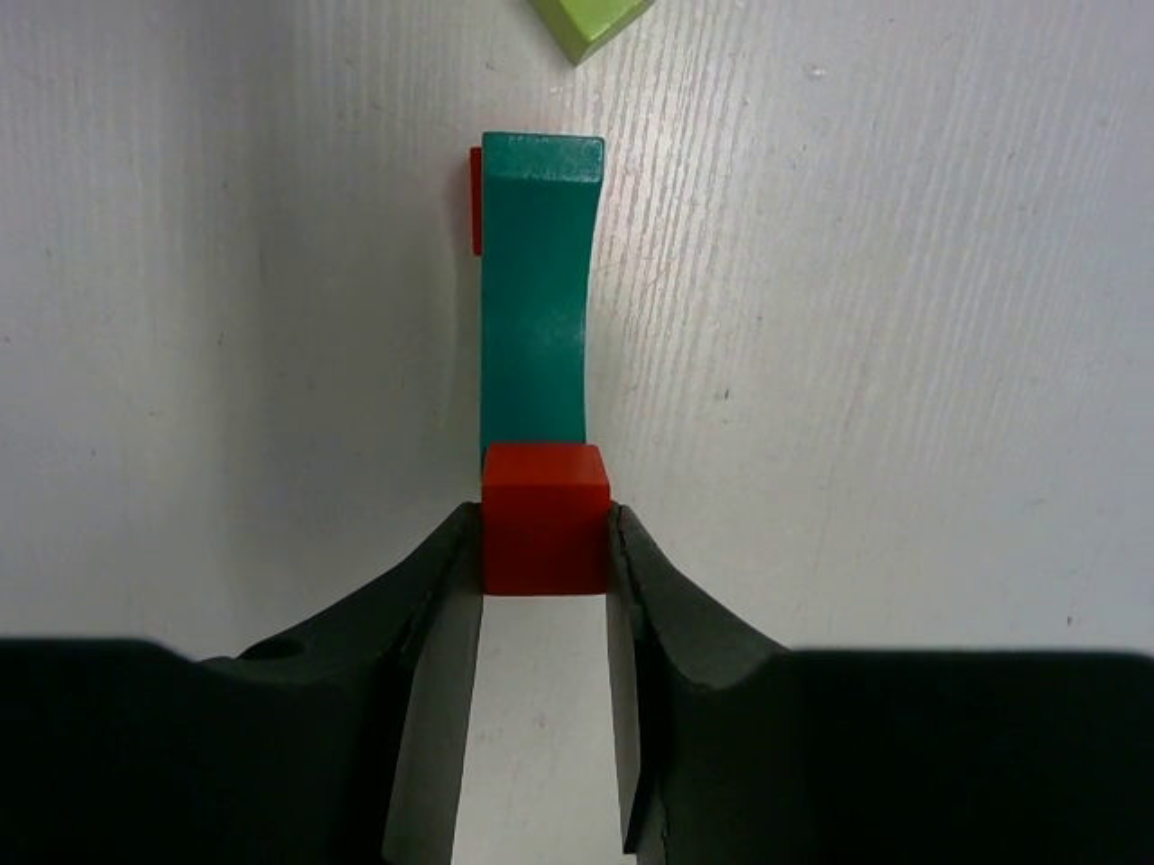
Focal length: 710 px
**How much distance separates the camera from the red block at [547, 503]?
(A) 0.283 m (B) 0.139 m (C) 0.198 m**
B

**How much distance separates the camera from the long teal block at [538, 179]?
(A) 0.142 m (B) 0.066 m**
A

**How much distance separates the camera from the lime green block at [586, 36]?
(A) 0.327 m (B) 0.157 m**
B

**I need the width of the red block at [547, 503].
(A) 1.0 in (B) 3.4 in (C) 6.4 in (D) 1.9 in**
A

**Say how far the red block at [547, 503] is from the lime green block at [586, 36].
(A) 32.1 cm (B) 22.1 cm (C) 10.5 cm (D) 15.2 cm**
C

